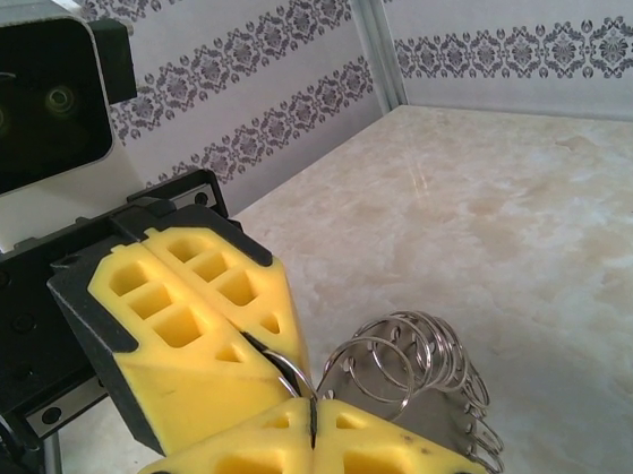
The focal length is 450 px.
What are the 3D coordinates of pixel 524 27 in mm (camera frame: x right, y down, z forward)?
(279, -280, 605)

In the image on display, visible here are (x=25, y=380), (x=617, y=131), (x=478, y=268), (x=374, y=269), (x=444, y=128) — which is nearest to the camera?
(x=25, y=380)

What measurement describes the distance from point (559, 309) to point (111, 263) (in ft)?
1.130

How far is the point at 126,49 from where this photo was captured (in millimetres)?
137

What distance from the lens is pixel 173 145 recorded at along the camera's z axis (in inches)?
27.45

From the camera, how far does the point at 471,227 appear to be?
1.562 ft

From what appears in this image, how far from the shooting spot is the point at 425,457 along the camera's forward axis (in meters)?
0.066

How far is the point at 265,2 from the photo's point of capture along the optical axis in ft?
2.335

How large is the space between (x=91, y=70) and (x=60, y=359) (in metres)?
0.089

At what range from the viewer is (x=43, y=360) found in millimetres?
136

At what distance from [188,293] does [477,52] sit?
70.2 centimetres

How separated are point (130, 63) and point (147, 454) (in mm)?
363

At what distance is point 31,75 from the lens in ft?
0.366

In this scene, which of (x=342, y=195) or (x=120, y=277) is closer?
(x=120, y=277)

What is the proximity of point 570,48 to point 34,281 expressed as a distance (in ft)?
2.131

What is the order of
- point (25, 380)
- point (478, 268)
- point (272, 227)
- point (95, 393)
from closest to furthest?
point (25, 380)
point (95, 393)
point (478, 268)
point (272, 227)

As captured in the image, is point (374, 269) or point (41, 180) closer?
point (41, 180)

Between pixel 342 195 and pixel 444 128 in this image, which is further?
pixel 444 128

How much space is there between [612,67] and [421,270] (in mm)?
358

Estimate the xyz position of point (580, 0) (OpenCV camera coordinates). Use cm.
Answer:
(31.1, -27.8, 53.4)

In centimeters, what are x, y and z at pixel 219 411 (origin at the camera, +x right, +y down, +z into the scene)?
(-2.3, 4.0, 10.1)

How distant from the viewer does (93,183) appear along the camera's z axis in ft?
0.487

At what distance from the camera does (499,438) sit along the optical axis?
288 mm
